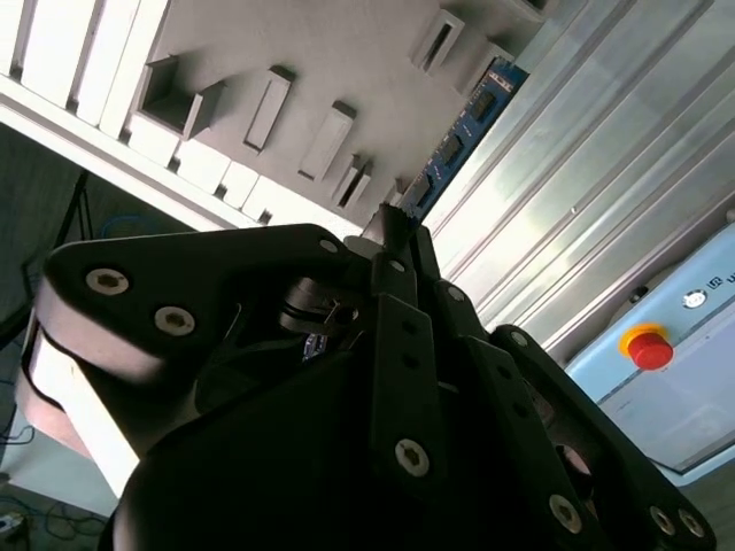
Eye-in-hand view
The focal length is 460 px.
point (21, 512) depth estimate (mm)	2110
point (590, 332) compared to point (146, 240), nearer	point (146, 240)
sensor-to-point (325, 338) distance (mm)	114
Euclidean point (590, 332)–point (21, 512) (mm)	2711
